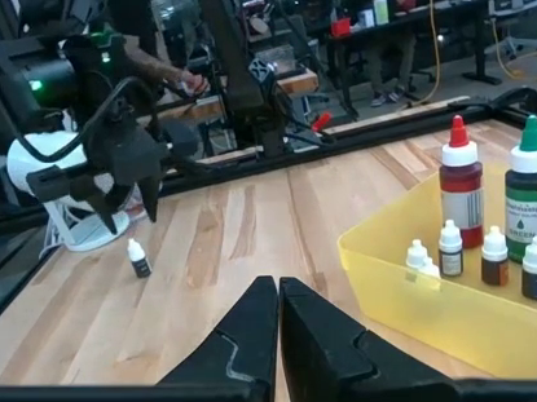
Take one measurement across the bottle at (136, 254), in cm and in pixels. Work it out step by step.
Actual span ≈ 4.8 cm
Endpoints: (129, 240), (147, 276)
Span in the image = √((147 - 129)² + (276 - 240)²) = 40 px
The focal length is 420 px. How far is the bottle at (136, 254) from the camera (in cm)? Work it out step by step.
Depth = focal length × actual span / span in the image = 420 × 4.8 / 40 = 50.4 cm
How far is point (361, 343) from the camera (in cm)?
7.0
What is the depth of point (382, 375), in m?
0.060
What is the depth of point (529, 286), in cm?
30.8
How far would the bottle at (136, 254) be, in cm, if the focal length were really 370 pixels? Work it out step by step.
Depth = focal length × actual span / span in the image = 370 × 4.8 / 40 = 44.4 cm
